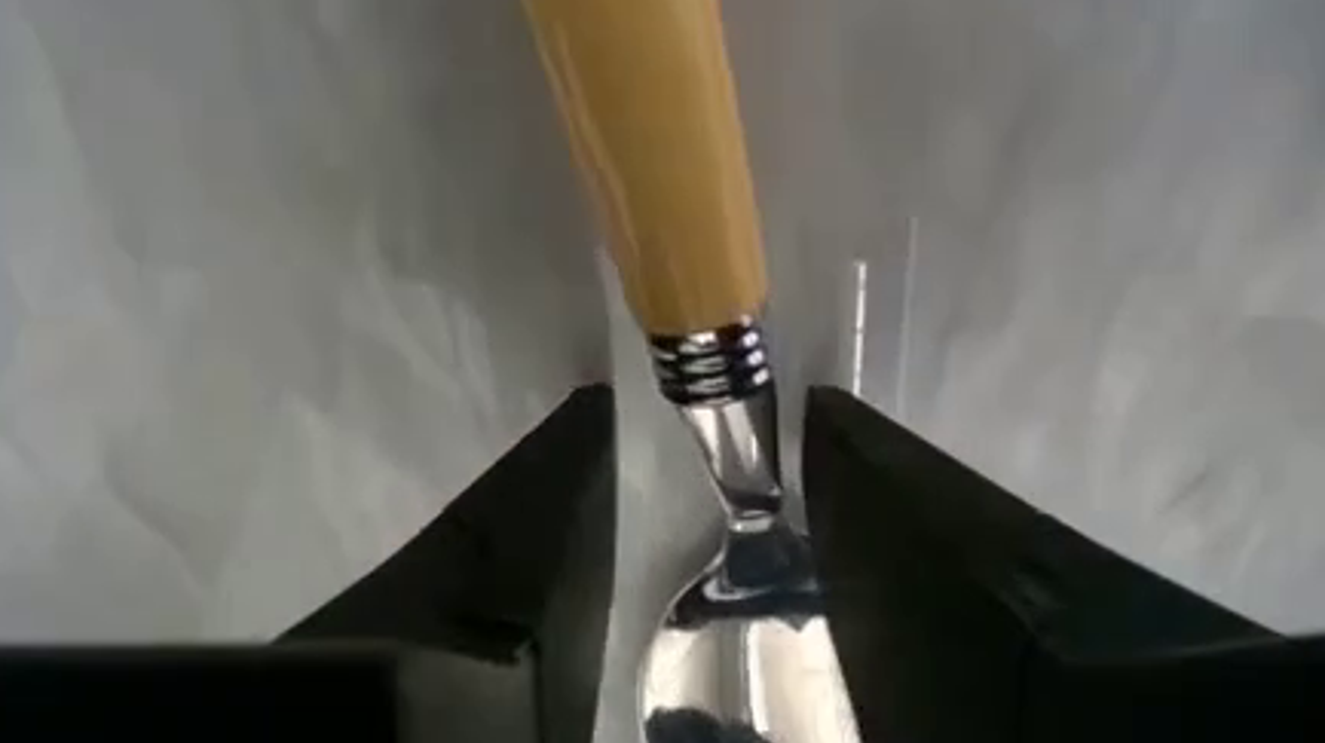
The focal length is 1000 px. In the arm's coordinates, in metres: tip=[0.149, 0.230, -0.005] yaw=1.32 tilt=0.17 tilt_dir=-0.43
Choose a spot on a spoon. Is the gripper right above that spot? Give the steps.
Spoon: pixel (690, 310)
Where the gripper would land: (735, 446)
Offset right in the picture ≈ -0.006 m
Offset up in the picture ≈ 0.019 m
Picture right, in the arm's axes = (cos(yaw), sin(yaw)) = (cos(1.32), sin(1.32)) = (0.248, 0.969)
Picture up, in the arm's axes = (-sin(yaw), cos(yaw)) = (-0.969, 0.248)
Move = offset right × picture right + offset up × picture up = -0.006 × (0.248, 0.969) + 0.019 × (-0.969, 0.248) = (-0.020, -0.001) m
Target = tip + move = (0.149, 0.230) + (-0.020, -0.001) = (0.129, 0.229) m
Length of the move = √((-0.020)² + (-0.001)²) = 0.02002 m
Lined up (within 0.02 m)? 0.02002 ≥ 0.02, so no
